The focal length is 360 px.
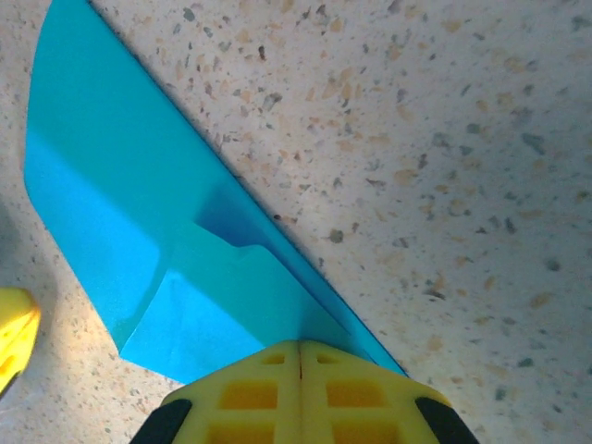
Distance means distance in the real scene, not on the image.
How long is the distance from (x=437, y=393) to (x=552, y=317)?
0.024 m

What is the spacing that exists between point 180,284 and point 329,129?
70mm

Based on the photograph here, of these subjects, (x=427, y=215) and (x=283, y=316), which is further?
(x=283, y=316)

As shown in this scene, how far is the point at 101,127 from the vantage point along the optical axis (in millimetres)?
130

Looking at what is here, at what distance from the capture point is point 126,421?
0.505 feet

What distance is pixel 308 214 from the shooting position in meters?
0.088

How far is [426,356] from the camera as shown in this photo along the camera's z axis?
7.6 cm

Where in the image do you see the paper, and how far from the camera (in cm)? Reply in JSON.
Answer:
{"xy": [139, 212], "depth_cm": 12.4}

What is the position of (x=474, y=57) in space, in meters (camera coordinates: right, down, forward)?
(0.031, -0.030, 0.064)

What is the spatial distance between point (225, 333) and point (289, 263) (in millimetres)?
34

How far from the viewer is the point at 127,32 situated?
0.117 m

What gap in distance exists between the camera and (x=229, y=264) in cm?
10.2

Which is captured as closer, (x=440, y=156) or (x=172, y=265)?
(x=440, y=156)

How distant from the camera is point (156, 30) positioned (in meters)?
0.109

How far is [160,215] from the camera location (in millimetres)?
118

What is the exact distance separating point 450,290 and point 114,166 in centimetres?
11.7

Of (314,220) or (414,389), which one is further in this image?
(314,220)

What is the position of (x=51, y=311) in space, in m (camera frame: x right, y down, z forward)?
(-0.124, 0.043, 0.181)
